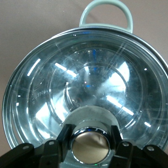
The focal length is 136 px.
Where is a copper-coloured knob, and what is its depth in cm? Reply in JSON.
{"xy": [90, 147], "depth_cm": 13.2}
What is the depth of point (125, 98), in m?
0.217
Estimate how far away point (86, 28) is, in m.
0.157
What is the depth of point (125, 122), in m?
0.223
